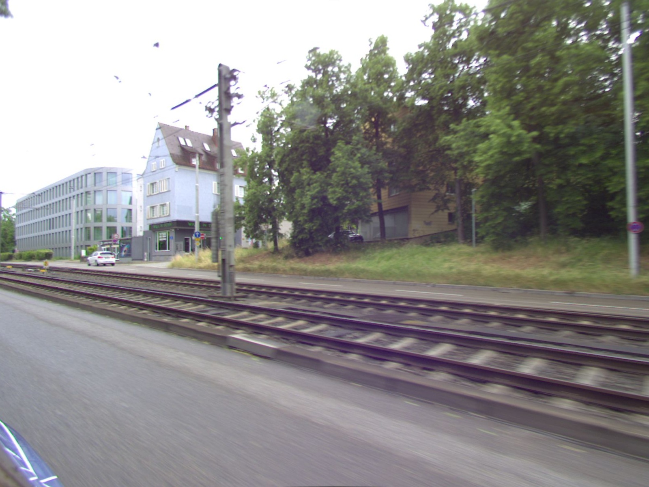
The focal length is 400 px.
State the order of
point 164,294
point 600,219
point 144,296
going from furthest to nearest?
1. point 600,219
2. point 164,294
3. point 144,296

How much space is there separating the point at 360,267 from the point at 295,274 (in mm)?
5276

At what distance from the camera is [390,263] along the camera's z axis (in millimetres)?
23537

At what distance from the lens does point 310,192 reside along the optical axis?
27275mm

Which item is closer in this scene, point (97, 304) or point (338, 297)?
point (97, 304)

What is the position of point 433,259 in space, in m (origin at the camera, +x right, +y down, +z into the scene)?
(6.12, 0.87, 22.61)

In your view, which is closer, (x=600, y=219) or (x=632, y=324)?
(x=632, y=324)

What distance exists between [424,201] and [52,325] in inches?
1188

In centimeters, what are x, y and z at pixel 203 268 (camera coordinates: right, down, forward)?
(-1022, 208, 3461)

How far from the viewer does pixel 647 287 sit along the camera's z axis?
13810 millimetres

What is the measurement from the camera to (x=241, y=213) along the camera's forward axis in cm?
3281

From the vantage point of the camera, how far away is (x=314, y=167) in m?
28.8

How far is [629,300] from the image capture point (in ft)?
44.3

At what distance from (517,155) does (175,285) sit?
55.6 feet

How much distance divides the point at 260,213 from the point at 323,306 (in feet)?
71.1

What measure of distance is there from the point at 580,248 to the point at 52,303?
69.0 feet

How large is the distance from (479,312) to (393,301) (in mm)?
3533

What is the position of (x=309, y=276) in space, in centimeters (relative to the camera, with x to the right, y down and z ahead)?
(-90, 201, 2531)

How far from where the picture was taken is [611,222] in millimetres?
26214

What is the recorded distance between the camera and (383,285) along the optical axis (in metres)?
20.1

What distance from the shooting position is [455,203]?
29.9 metres

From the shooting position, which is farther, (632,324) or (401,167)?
(401,167)

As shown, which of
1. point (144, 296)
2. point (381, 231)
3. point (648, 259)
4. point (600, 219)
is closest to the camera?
point (144, 296)
